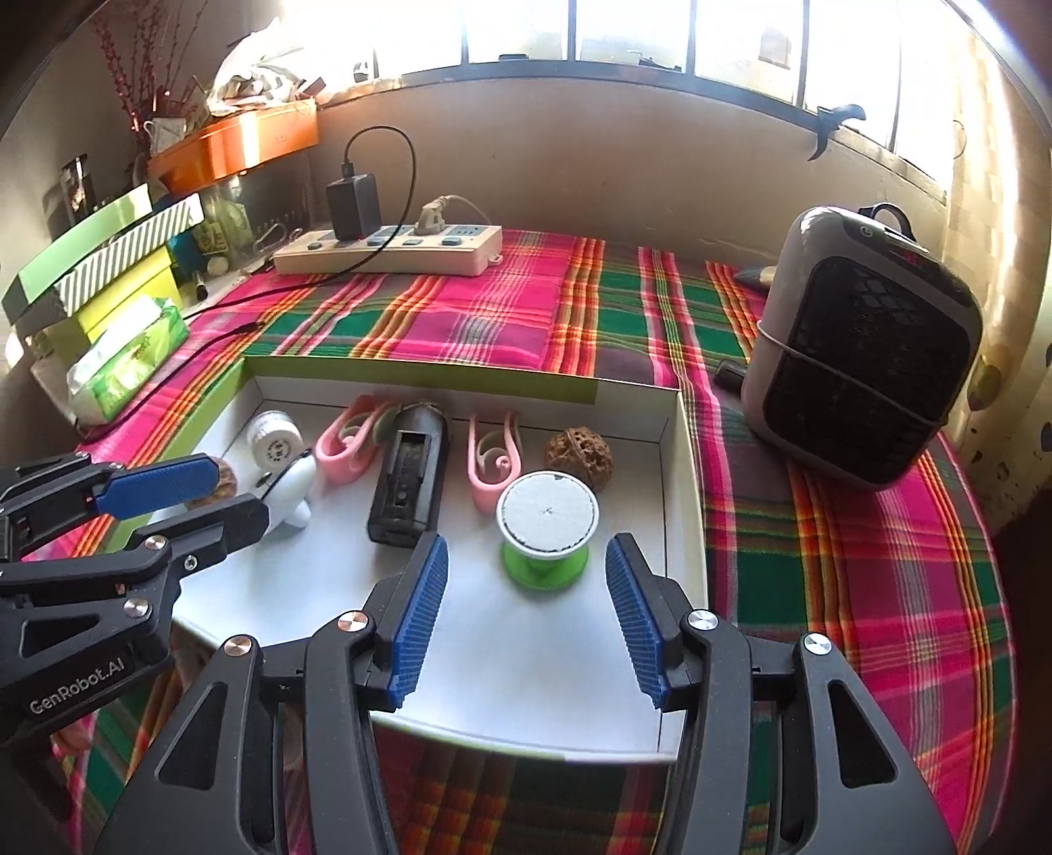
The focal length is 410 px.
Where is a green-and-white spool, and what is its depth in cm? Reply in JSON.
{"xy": [548, 530], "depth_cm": 12.7}
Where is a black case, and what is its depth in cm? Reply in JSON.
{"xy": [409, 479], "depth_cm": 15.5}
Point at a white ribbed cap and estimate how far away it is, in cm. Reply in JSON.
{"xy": [275, 446], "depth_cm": 16.8}
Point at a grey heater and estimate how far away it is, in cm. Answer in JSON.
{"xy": [862, 356], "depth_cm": 13.0}
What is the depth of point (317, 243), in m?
0.35
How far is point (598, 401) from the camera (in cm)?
17.8
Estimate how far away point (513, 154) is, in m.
0.41
